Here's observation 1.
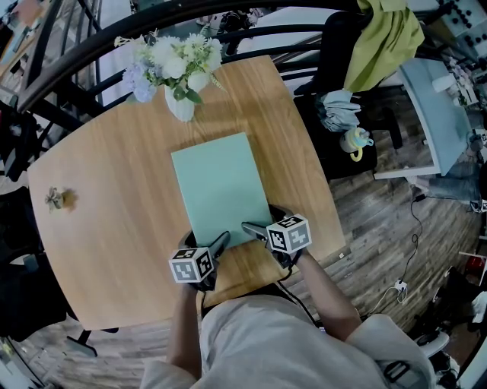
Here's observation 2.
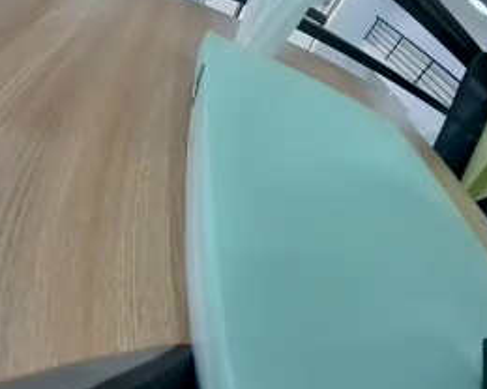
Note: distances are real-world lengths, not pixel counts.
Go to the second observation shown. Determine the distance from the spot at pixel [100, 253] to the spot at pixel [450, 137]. Roughly 33.1 in
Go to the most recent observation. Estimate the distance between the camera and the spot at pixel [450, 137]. Roughly 25.4 in
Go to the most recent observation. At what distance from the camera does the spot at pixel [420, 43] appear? Roughly 209.0 in
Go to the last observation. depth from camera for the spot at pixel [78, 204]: Roughly 5.4 in
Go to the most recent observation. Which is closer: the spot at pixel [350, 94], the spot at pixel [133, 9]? The spot at pixel [133, 9]
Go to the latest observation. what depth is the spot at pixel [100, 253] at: Roughly 4.9 in
